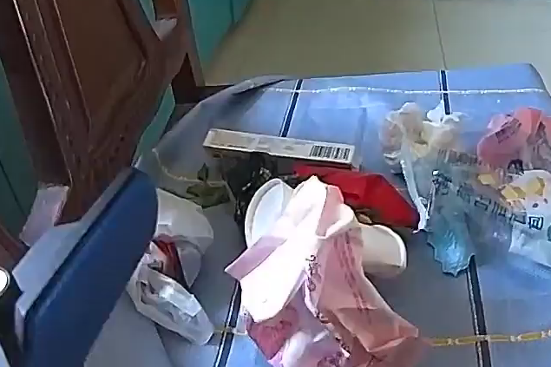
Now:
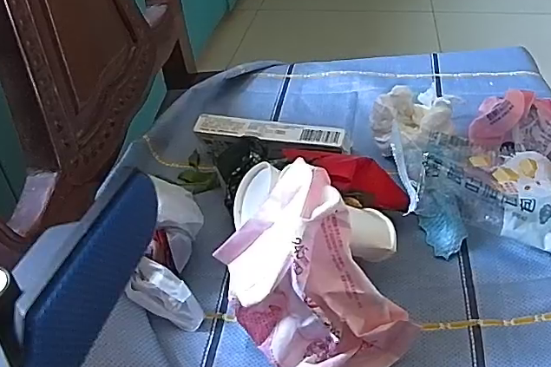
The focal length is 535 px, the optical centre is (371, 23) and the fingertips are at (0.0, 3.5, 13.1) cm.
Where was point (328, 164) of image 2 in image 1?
[339, 181]
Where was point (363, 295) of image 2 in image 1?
[374, 311]
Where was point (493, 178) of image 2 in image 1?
[501, 195]
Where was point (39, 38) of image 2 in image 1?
[51, 52]
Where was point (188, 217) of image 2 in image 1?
[198, 231]
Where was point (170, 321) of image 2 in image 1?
[179, 334]
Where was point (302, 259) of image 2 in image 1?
[315, 276]
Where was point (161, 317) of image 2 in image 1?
[171, 331]
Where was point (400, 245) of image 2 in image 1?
[410, 261]
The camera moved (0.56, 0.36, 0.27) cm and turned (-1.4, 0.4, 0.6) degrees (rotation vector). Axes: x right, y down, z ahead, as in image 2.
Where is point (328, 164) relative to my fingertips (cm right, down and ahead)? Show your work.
In image 1: (339, 181)
Lens distortion: small
Without the rotation = (339, 181) rotated by (1.4, -0.4, -0.6) degrees = (337, 167)
Disparity in x = 337 - 328 = 9 px, too small to triangulate
Depth by eye: about 36.9 cm
Right of the camera: about -3.1 cm
Down from the camera: about 10.0 cm
From the fingertips = (right, down, depth) - fingertips = (-3.1, 10.0, 36.9) - (0.0, 3.5, 13.1) = (-3.1, 6.5, 23.8) cm
Between the fingers? no
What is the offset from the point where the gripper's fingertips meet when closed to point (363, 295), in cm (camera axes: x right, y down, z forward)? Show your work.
In image 1: (374, 311)
Lens distortion: too large to triangulate
Depth by eye: about 24.7 cm
Right of the camera: about -0.4 cm
Down from the camera: about 13.9 cm
From the fingertips = (right, down, depth) - fingertips = (-0.4, 13.9, 24.7) - (0.0, 3.5, 13.1) = (-0.4, 10.4, 11.6) cm
Between the fingers? no
